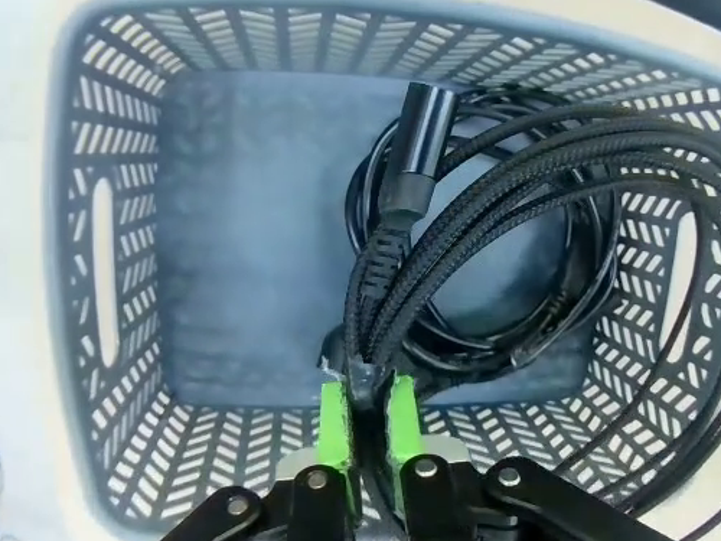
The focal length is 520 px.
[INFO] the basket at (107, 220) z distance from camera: 21.7 cm
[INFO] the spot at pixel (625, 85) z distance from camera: 23.6 cm
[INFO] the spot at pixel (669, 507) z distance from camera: 39.3 cm
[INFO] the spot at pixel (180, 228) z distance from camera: 29.1 cm
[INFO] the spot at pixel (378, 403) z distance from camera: 14.1 cm
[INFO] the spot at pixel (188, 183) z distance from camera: 28.6 cm
